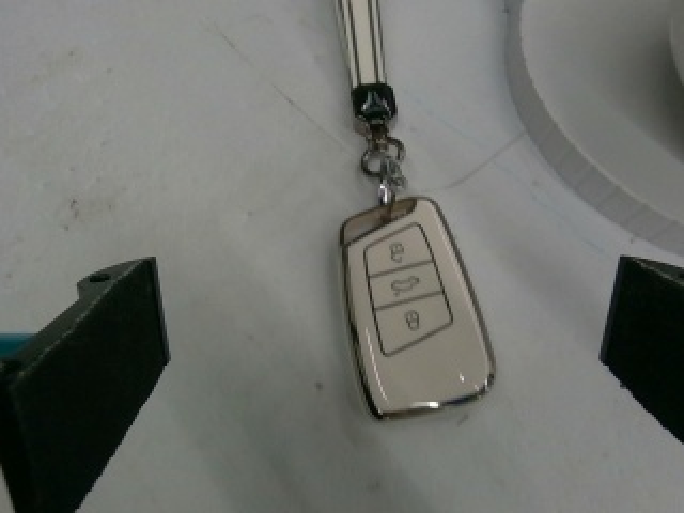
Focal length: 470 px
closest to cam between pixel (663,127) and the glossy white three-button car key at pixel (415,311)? The glossy white three-button car key at pixel (415,311).
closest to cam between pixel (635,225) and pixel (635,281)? Pixel (635,281).
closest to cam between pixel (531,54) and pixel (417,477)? Pixel (417,477).
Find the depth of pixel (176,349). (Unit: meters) Around 0.147m.
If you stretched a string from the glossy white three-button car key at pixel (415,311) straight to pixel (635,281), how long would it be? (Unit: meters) Around 0.061m.
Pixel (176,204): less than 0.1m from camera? No.
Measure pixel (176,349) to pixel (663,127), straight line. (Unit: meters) Around 0.183m.
